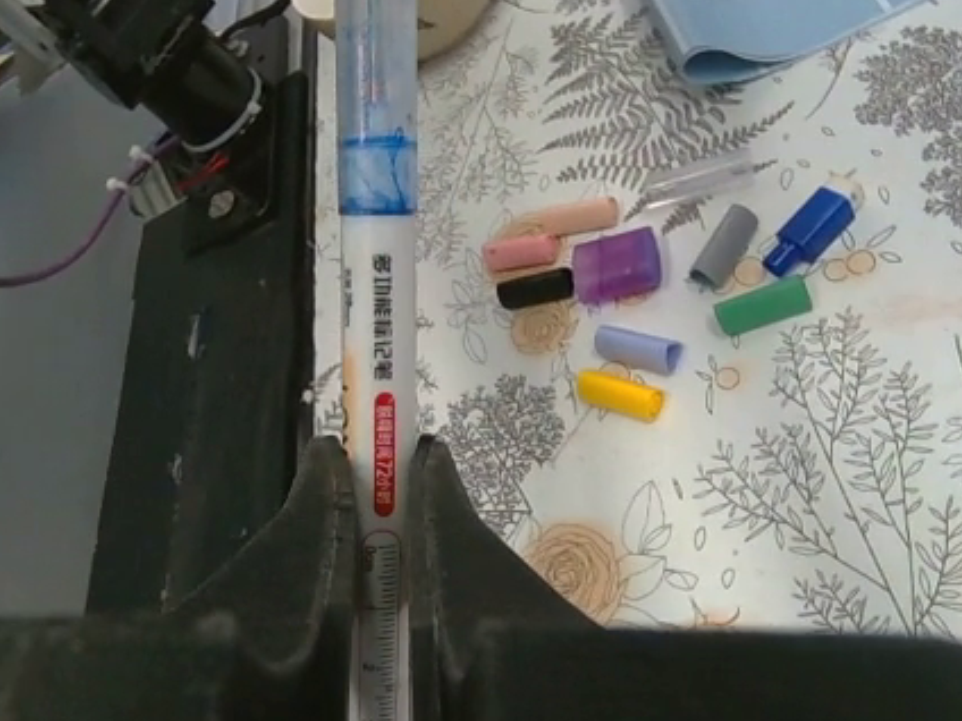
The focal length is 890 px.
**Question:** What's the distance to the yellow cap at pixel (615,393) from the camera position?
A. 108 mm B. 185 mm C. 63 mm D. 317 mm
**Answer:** D. 317 mm

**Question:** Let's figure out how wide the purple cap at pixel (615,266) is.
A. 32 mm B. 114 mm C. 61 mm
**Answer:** A. 32 mm

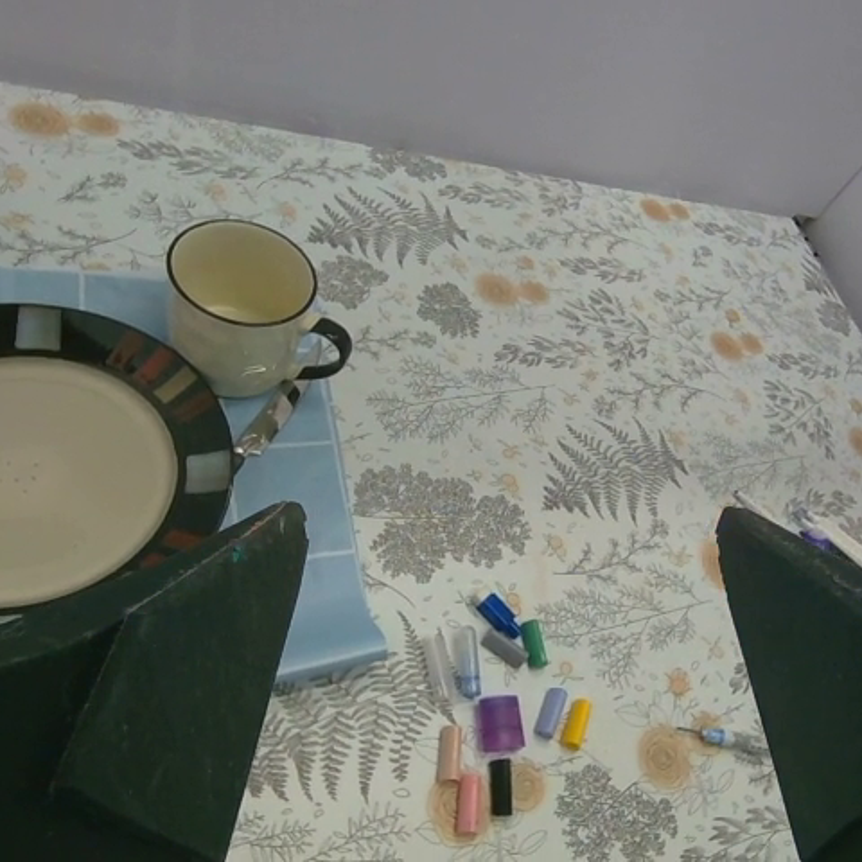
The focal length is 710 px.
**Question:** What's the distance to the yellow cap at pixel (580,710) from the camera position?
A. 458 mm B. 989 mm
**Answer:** A. 458 mm

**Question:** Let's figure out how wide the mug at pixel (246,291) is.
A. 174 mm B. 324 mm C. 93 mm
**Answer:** C. 93 mm

